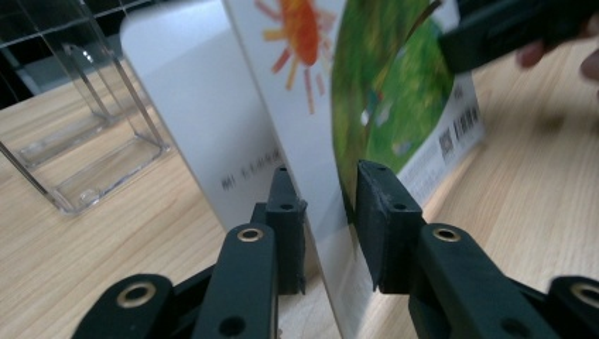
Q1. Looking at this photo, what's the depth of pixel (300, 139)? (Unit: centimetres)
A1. 9.9 centimetres

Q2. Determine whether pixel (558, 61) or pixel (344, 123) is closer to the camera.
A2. pixel (344, 123)

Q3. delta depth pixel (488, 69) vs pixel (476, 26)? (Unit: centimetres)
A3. 14.7 centimetres

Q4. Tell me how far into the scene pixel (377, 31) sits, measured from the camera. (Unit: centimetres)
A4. 13.1 centimetres

